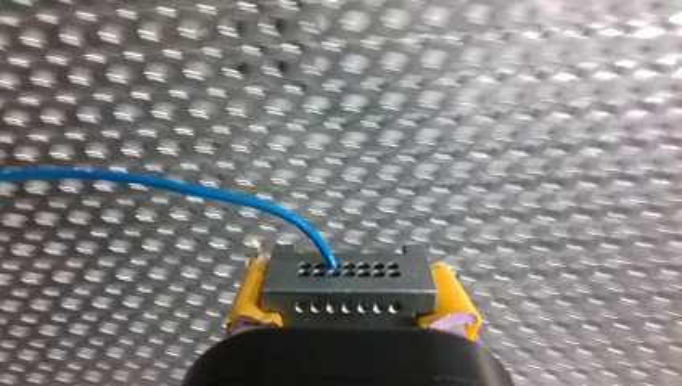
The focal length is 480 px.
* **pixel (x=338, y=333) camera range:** 3.2 inches
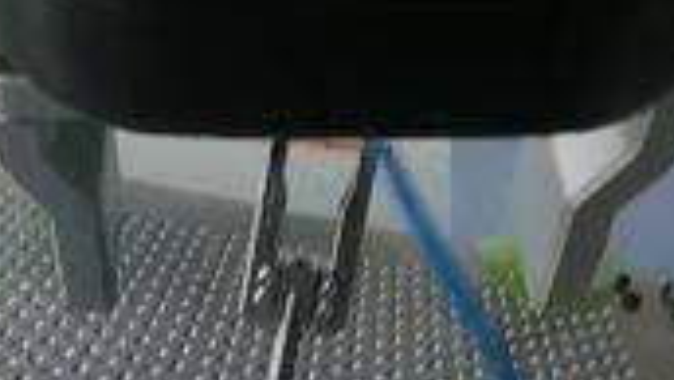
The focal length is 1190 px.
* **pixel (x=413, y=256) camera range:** 28.6 inches
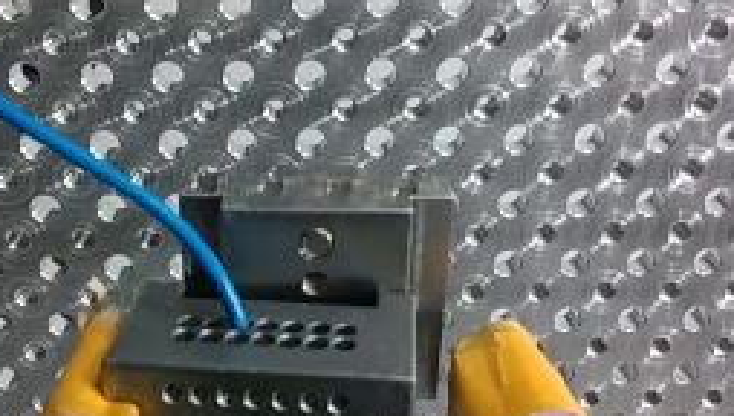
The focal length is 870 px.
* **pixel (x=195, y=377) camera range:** 4.5 inches
